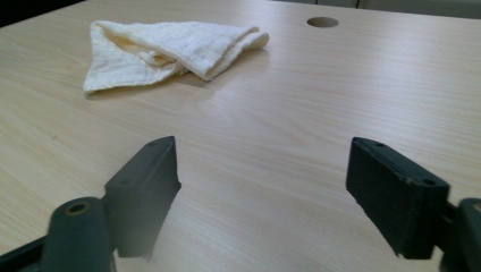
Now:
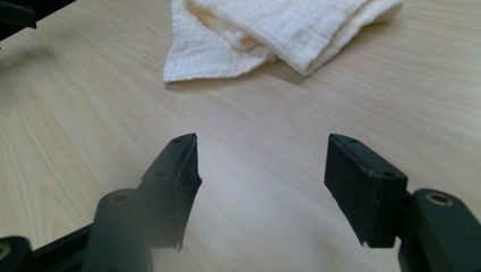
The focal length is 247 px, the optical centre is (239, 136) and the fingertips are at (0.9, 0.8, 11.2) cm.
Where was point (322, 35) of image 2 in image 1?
[216, 52]
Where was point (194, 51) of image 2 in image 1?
[113, 67]
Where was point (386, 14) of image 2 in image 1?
[259, 41]
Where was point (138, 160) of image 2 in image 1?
[60, 153]
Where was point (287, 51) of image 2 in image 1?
[190, 61]
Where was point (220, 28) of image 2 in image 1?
[136, 51]
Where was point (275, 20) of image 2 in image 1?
[180, 42]
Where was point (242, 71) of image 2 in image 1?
[156, 80]
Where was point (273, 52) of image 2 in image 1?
[180, 63]
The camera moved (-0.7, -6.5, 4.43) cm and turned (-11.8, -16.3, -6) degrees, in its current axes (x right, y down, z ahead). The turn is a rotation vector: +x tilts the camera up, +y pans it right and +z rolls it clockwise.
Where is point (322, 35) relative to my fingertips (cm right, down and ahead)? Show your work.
Match in image 1: (216, 52)
Lens distortion: small
Corrected for the turn = (216, 52) rotated by (11.8, 16.3, 6) degrees = (301, -11)
Parallax in y = -11 − 35 = -46 px
Pixels from centre = -11 − 136 = -147 px
Depth = (focal length × move down − pixels from centre × move ahead) ÷ parallax = (247 × (-6.5) − (-147) × 4.43) ÷ (-46) = (-1605.5 − (-651.21)) ÷ (-46) = -954.29 ÷ (-46) = 20.7 cm
Right of the camera = (x − centre x) × depth ÷ focal length = (322 − 239) × 20.7 ÷ 247 = 7.0 cm
Down from the camera = (y − centre y) × depth ÷ focal length = (35 − 136) × 20.7 ÷ 247 = -8.5 cm
Offset = (right, down, depth) − fingertips = (7.0, -8.5, 20.7) − (0.9, 0.8, 11.2) = (6.1, -9.3, 9.5) cm
Is that point where the fingertips would close? no
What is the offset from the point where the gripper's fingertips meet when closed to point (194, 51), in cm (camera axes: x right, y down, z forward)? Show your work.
Match in image 1: (113, 67)
Lens distortion: small
Corrected for the turn = (113, 67) rotated by (11.8, 16.3, 6) degrees = (196, 8)
Parallax in y = 8 − 51 = -43 px
Pixels from centre = 8 − 136 = -128 px
Depth = (focal length × move down − pixels from centre × move ahead) ÷ parallax = (247 × (-6.5) − (-128) × 4.43) ÷ (-43) = (-1605.5 − (-567.04)) ÷ (-43) = -1038.46 ÷ (-43) = 24.2 cm
Right of the camera = (x − centre x) × depth ÷ focal length = (194 − 239) × 24.2 ÷ 247 = -4.4 cm
Down from the camera = (y − centre y) × depth ÷ focal length = (51 − 136) × 24.2 ÷ 247 = -8.3 cm
Offset = (right, down, depth) − fingertips = (-4.4, -8.3, 24.2) − (0.9, 0.8, 11.2) = (-5.3, -9.1, 13.0) cm
Is that point where the fingertips would close? no
